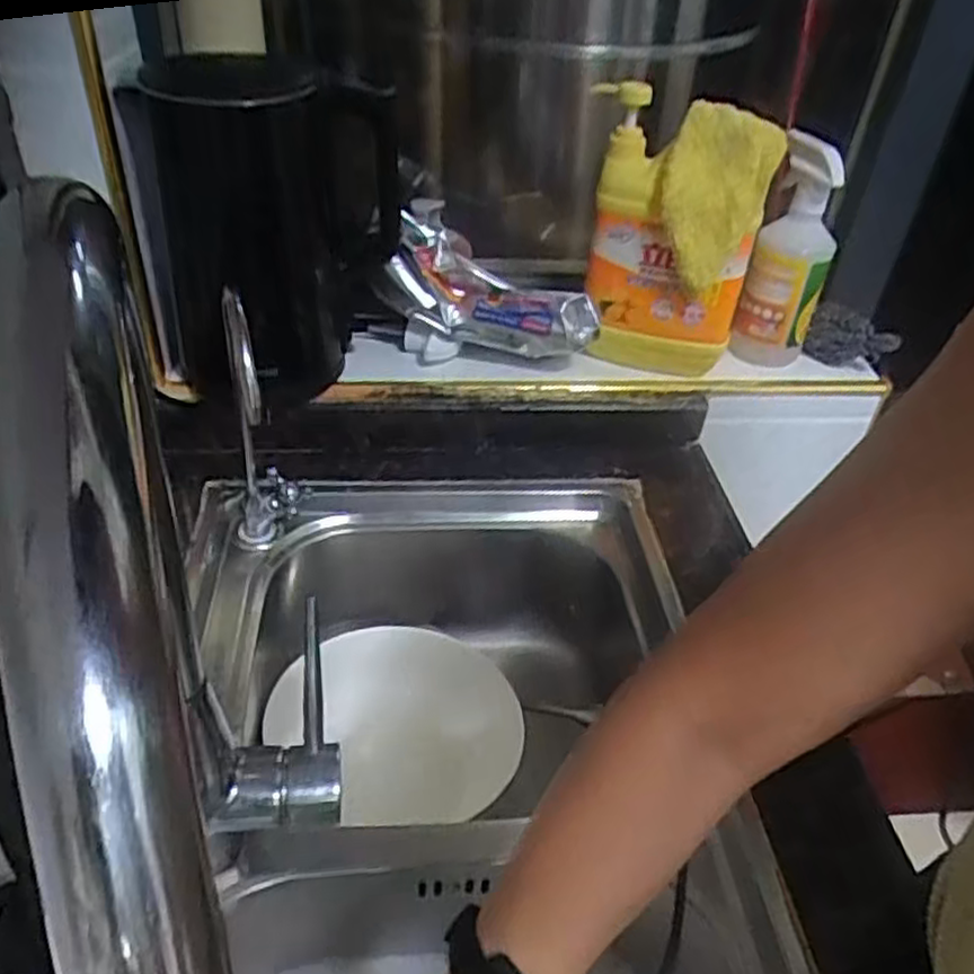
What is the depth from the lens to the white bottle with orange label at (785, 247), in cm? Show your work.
Edges: (826, 141), (757, 365)
Actual size across the line of sight ≈ 23.0 cm
Apparent size = √((826 − 757)² + (365 − 141)²) = 234 px
Focal length ≈ 810 px
Distance = focal length × actual size ÷ apparent size = 810 × 23.0 ÷ 234 = 79.6 cm
